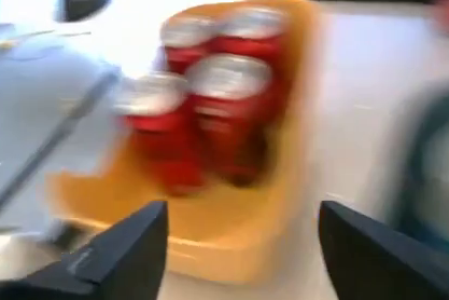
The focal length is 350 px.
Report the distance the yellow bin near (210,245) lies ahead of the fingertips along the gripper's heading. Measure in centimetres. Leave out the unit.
7.6
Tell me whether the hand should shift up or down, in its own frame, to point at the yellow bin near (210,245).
down
